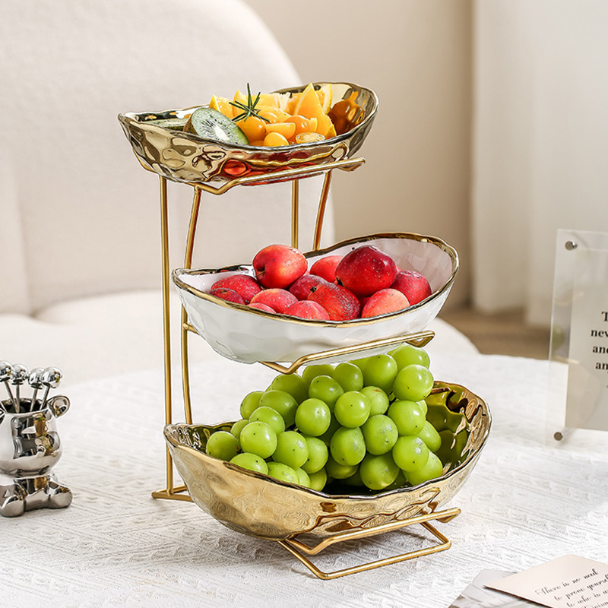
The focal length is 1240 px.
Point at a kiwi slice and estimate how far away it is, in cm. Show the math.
Position in the image: (215, 127)
Edge pixels: (190, 117), (248, 140)
Span in the image = √((248 - 190)² + (140 - 117)²) = 62 px
Actual span ≈ 5.2 cm
Distance = focal length × actual span / span in the image = 1240 × 5.2 / 62 = 104.0 cm
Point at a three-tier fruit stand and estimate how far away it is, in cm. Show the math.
Position in the image: (267, 171)
Edge pixels: (187, 110), (373, 566)
Span in the image = √((373 - 187)² + (566 - 110)²) = 492 px
Actual span ≈ 41.0 cm
Distance = focal length × actual span / span in the image = 1240 × 41.0 / 492 = 103.3 cm
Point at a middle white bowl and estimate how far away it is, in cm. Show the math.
Position in the image: (314, 335)
Edge pixels: (195, 328), (453, 278)
Span in the image = √((453 - 195)² + (328 - 278)²) = 263 px
Actual span ≈ 21.1 cm
Distance = focal length × actual span / span in the image = 1240 × 21.1 / 263 = 99.5 cm
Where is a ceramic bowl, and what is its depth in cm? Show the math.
Position in the image: (328, 505)
Edge pixels: (194, 498), (479, 455)
Span in the image = √((479 - 194)² + (498 - 455)²) = 288 px
Actual span ≈ 23.2 cm
Distance = focal length × actual span / span in the image = 1240 × 23.2 / 288 = 99.9 cm
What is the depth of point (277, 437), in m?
1.002
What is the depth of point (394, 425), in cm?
102.4
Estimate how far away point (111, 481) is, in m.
1.178
